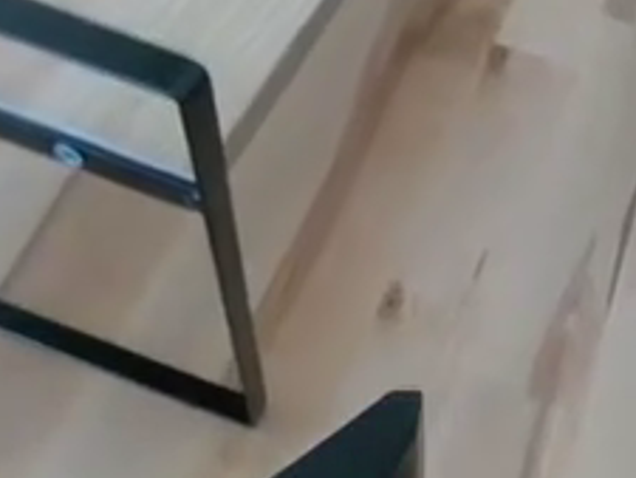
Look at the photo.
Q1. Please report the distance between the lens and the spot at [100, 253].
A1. 38.4 centimetres

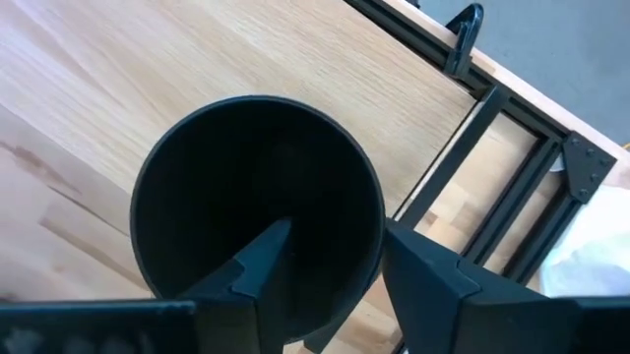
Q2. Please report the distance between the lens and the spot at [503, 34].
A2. 113.7 centimetres

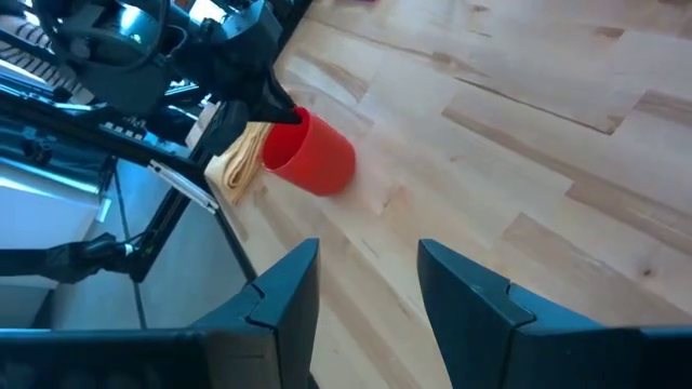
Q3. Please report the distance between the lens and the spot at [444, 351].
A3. 8.9 centimetres

